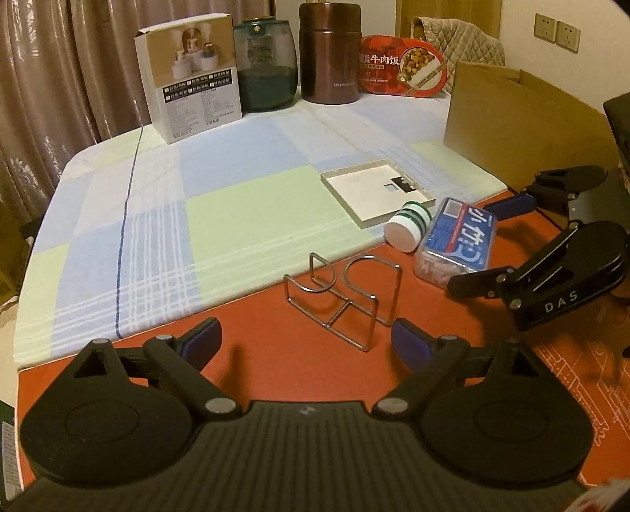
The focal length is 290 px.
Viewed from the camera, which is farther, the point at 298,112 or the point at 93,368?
the point at 298,112

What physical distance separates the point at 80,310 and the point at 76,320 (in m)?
0.011

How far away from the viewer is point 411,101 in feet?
1.661

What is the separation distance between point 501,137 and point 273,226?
11.28 inches

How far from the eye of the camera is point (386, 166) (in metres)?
0.322

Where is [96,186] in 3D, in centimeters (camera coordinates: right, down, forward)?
(-28.8, -8.8, 32.0)

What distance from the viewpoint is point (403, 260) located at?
22.6 centimetres

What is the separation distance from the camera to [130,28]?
774mm

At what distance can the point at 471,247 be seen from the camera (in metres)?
0.194

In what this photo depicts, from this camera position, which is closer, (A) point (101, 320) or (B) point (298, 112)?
(A) point (101, 320)

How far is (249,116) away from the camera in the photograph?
440 mm

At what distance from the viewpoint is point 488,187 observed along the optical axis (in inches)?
11.80

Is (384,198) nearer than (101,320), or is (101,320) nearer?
(101,320)

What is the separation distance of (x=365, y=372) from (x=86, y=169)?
1.573ft

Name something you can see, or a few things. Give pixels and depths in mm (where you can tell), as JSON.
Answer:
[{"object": "product carton", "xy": [189, 79], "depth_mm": 344}, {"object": "checked cloth", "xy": [236, 205], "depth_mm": 277}, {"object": "bent wire rack", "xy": [343, 299]}, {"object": "floss box", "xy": [453, 244], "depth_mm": 197}, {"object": "shallow white tray", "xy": [378, 193], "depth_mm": 285}, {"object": "cardboard box", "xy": [524, 122], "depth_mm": 239}]

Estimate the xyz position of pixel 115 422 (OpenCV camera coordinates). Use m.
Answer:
(-0.042, 0.038, 0.047)

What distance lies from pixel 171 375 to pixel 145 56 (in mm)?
435

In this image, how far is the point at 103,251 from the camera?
238 mm
